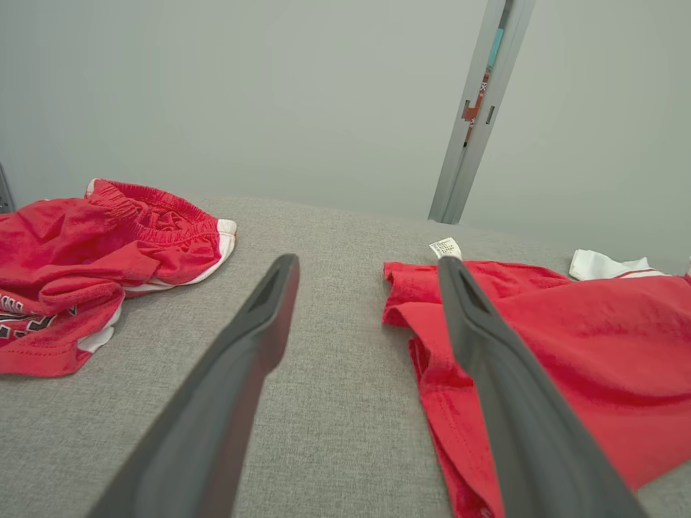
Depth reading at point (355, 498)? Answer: 181 millimetres.
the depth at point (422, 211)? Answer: 788 millimetres.
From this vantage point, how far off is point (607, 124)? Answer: 673 millimetres.
